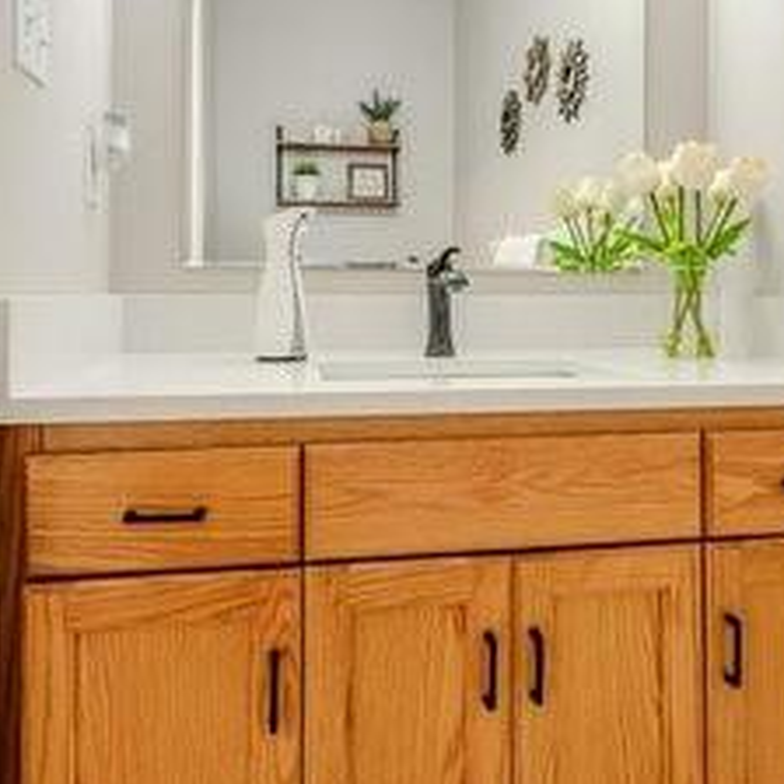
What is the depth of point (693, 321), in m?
1.998
